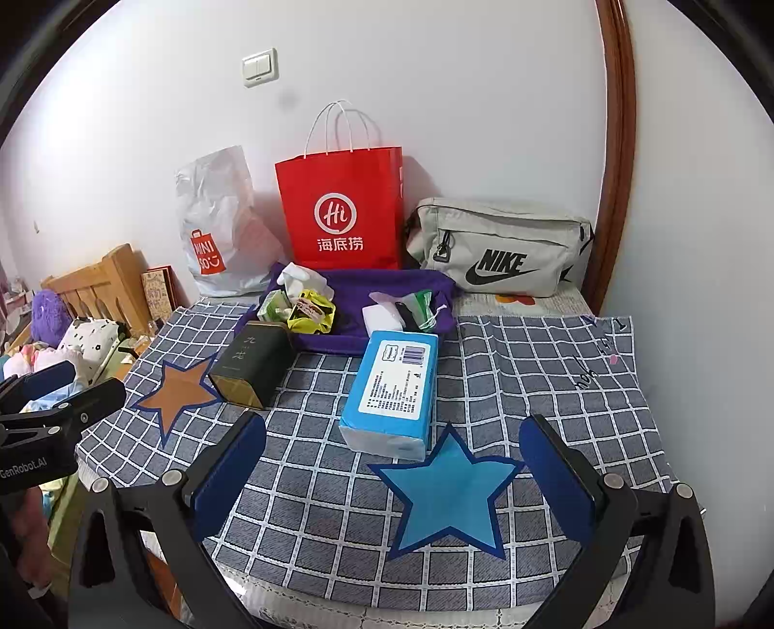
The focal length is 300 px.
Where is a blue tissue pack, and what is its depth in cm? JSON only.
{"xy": [388, 409], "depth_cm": 30.2}
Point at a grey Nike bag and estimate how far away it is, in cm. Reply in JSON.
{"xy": [520, 249], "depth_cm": 51.1}
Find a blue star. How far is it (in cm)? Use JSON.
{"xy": [447, 494], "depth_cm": 27.1}
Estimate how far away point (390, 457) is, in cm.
31.5
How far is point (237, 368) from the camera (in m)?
0.349
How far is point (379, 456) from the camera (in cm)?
31.6
